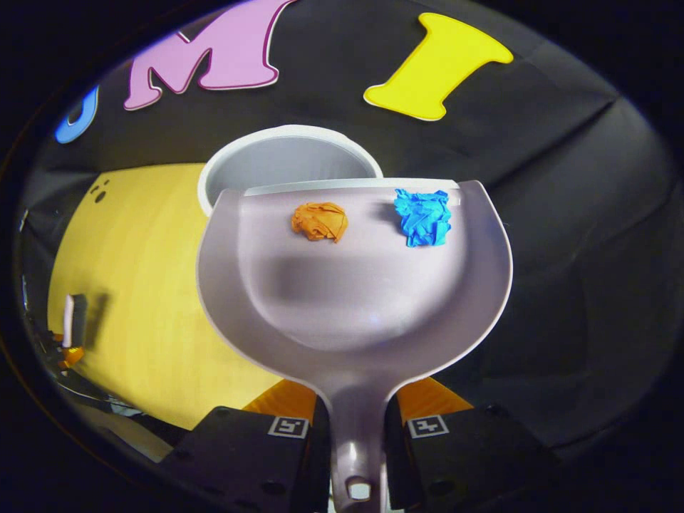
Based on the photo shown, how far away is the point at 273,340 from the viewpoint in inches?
5.22

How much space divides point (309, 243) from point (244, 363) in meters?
0.305

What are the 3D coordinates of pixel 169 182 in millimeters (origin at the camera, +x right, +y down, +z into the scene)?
(-468, -230, 454)

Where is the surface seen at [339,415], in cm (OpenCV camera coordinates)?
(-0.3, 8.2, 8.0)

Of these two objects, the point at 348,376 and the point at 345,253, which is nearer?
the point at 348,376

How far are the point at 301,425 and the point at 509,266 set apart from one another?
5.78 inches

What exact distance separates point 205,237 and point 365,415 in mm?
159

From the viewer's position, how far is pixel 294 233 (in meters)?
0.172

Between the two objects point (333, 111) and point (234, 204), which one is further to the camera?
point (333, 111)

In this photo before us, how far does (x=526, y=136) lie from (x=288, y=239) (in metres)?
0.417

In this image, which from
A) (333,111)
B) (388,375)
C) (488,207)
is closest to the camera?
(388,375)

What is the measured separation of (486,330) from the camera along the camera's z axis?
100 mm

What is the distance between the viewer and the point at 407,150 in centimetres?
34.1

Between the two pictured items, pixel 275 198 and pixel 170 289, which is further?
pixel 170 289

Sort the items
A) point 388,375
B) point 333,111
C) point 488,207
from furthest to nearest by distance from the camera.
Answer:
point 333,111 > point 488,207 > point 388,375

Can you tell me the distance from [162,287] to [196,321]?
113 mm

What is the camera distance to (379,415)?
0.260 feet

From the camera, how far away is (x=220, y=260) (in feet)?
0.495

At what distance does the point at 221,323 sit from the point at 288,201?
0.379 ft

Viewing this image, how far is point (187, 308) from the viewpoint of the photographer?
0.345 m

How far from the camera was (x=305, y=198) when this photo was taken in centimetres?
17.4

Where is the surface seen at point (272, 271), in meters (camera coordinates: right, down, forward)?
(-0.052, 0.012, 0.164)

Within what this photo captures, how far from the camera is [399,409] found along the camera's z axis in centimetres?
7.7
